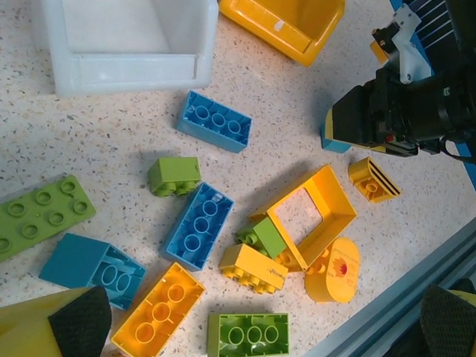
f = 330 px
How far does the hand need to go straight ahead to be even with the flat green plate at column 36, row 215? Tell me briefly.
Something like 11.0cm.
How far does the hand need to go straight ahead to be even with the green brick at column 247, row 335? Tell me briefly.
Something like 10.6cm.
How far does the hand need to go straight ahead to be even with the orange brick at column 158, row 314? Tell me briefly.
Something like 9.3cm.
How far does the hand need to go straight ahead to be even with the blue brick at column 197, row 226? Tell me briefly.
Something like 15.3cm.
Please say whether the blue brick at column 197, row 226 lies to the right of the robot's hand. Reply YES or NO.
NO
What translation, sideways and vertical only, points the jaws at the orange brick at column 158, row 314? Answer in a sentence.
Shift it 7.4cm left and 11.1cm down.
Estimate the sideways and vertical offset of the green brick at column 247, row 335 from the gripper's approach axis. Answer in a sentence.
It's 1.4cm left and 14.6cm down in the gripper's frame.
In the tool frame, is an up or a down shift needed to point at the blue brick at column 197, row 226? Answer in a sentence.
In the gripper frame, pointing straight at the blue brick at column 197, row 226 requires the gripper to move down.
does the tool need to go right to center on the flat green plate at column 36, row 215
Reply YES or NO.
NO
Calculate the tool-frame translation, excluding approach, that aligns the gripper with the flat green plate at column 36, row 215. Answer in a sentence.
Move 14.9cm left and 4.1cm down.
